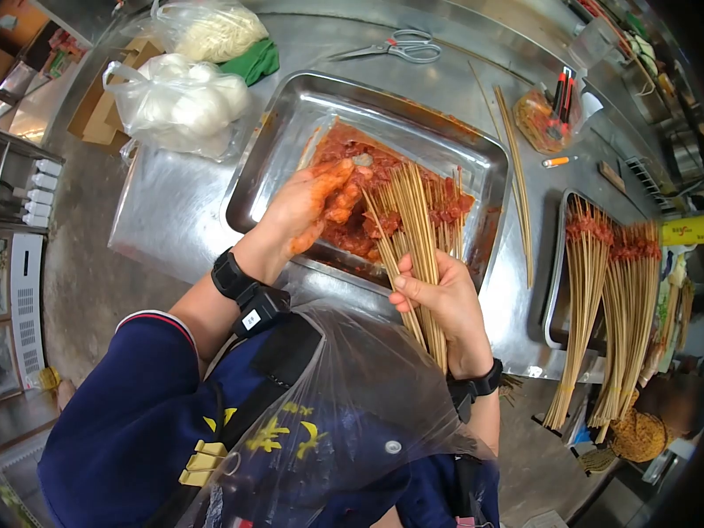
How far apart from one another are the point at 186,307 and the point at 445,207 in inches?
12.90

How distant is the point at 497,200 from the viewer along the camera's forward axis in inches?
14.83

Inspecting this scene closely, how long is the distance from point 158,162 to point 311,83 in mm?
311

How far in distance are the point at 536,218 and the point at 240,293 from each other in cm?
48.9

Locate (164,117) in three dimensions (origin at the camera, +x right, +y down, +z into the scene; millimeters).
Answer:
(-239, -194, 253)

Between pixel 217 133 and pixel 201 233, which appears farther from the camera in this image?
pixel 201 233

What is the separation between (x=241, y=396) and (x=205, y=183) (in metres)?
0.359

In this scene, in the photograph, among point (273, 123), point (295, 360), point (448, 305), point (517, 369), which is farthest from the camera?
point (517, 369)

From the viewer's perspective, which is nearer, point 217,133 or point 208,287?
point 208,287

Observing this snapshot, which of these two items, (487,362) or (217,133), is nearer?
(487,362)

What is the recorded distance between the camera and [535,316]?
0.408 metres

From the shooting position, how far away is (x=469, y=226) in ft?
1.289

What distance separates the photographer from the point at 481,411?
0.886ft

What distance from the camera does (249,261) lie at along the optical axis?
254 mm

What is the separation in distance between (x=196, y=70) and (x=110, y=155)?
1.390 metres

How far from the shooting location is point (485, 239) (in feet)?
1.240

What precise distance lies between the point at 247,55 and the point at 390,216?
409mm

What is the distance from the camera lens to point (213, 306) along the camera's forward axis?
25.6 centimetres

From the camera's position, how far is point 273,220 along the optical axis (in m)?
0.248

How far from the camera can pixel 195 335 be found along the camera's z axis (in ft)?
0.827

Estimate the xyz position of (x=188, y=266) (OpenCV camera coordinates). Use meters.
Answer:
(-0.264, 0.005, 0.384)

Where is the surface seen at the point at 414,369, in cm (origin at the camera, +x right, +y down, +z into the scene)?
(5.9, 9.6, 23.1)

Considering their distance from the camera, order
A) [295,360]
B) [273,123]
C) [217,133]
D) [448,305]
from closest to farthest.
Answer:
1. [295,360]
2. [448,305]
3. [217,133]
4. [273,123]
